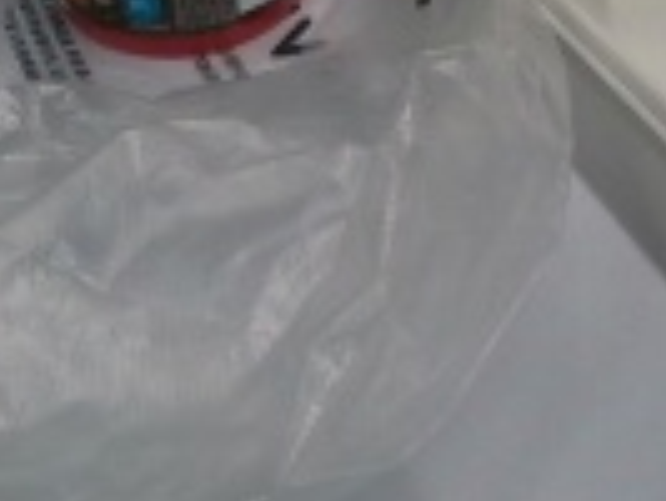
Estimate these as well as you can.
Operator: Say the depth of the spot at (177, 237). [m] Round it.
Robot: About 0.19 m.
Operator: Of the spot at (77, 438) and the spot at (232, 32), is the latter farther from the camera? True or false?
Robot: True.
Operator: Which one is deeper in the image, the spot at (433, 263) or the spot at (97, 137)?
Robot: The spot at (97, 137).
